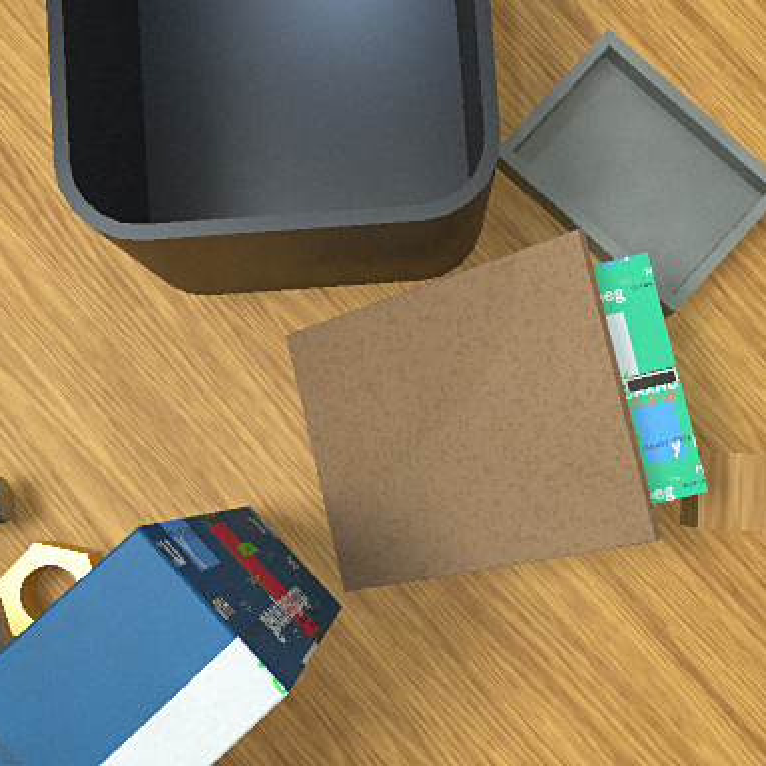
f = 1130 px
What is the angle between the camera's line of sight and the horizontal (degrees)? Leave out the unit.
85

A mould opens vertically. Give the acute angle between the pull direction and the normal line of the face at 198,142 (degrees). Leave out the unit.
0

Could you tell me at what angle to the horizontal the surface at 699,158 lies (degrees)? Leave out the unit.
1

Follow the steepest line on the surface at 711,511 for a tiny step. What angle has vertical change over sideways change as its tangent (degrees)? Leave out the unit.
0

